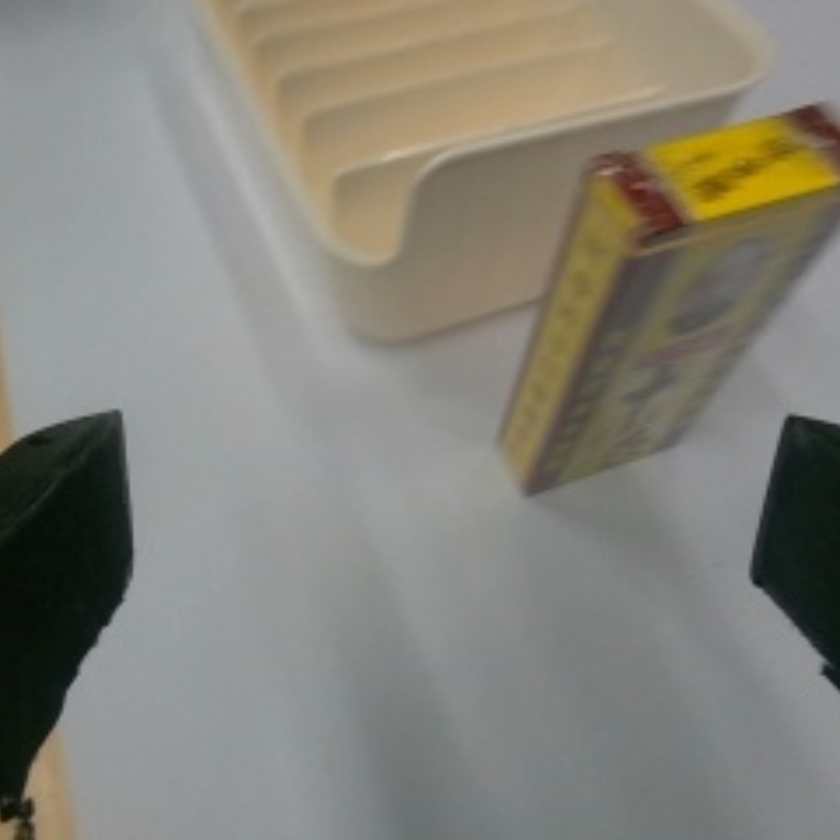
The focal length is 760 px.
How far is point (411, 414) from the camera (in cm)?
26.9
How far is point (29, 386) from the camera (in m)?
0.274
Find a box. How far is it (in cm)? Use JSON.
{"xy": [677, 292], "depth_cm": 17.0}
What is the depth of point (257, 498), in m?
0.251
